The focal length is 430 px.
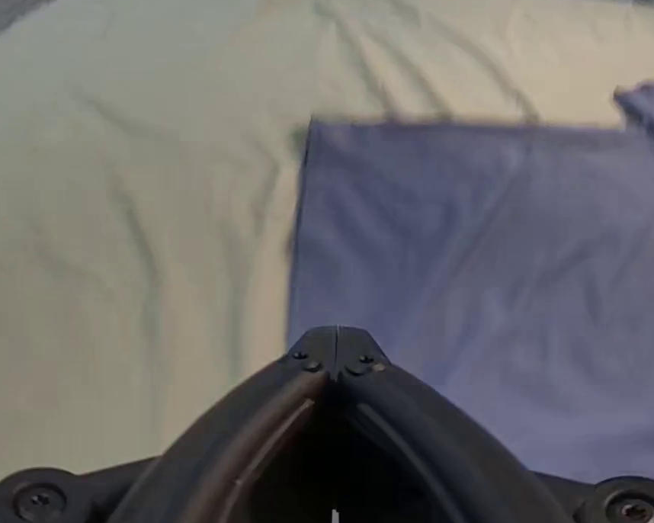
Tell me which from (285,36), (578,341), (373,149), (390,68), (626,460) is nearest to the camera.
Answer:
(626,460)

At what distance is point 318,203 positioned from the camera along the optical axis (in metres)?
0.404

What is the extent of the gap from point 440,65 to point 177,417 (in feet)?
1.831

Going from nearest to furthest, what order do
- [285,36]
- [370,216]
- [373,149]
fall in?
[370,216], [373,149], [285,36]

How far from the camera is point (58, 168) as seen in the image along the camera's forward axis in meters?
0.440

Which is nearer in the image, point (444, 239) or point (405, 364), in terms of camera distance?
point (405, 364)

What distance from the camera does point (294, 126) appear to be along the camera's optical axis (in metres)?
0.482

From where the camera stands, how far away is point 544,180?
418mm

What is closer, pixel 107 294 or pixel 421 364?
pixel 421 364

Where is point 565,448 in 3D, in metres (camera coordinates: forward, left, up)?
(0.262, -0.159, -0.141)

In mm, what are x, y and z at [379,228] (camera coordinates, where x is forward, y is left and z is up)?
(385, -47, 29)

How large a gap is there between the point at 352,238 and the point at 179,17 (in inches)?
24.99

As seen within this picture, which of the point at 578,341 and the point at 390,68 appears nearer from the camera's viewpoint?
the point at 578,341

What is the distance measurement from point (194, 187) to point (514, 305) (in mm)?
317

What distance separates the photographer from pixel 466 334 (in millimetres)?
321

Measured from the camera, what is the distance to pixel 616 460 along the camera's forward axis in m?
0.250

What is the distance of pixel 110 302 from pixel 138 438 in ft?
0.394

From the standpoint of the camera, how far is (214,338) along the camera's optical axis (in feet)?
1.065

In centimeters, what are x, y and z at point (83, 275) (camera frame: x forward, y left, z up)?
(35.6, 21.7, -2.4)

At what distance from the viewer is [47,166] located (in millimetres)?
443

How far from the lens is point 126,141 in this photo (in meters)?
0.468

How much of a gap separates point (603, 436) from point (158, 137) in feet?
1.717

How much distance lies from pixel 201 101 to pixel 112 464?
433mm
